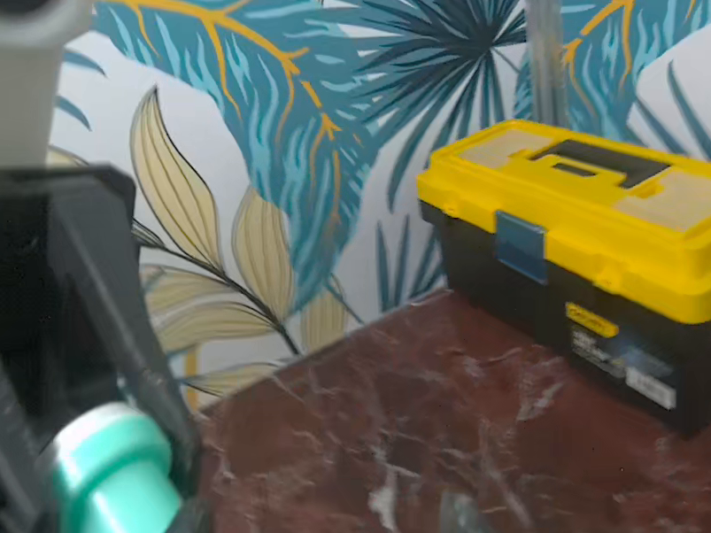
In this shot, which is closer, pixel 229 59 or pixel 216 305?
pixel 229 59

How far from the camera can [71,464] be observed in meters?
0.11

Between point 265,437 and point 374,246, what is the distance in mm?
290

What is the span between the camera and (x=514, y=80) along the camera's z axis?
84.1cm

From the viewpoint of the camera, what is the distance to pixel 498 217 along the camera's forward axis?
2.043 feet

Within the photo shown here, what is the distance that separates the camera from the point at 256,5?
2.076 ft

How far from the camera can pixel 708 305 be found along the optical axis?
47.2 cm

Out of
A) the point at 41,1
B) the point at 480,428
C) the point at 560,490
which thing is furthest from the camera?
the point at 480,428

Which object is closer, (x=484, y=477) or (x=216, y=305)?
(x=484, y=477)

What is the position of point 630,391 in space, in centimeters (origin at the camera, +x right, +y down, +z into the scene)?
(25.2, 10.3, 58.4)

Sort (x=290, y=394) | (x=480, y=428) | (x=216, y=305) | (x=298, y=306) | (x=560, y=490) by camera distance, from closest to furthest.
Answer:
(x=560, y=490) < (x=480, y=428) < (x=290, y=394) < (x=216, y=305) < (x=298, y=306)

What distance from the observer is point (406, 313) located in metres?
0.79

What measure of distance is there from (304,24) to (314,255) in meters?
0.28

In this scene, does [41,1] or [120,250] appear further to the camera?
[120,250]

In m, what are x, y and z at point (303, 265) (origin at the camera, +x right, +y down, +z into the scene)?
(-0.071, -0.006, 0.787)

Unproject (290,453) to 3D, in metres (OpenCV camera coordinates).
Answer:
(-0.068, 0.172, 0.628)

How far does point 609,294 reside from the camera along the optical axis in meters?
0.54

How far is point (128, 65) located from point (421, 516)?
494 millimetres

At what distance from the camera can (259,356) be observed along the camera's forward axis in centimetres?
80.7

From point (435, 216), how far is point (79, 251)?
613 mm

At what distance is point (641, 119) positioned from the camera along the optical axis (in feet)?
2.49

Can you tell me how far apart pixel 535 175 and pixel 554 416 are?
0.726 feet

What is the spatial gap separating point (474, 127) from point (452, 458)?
435 mm
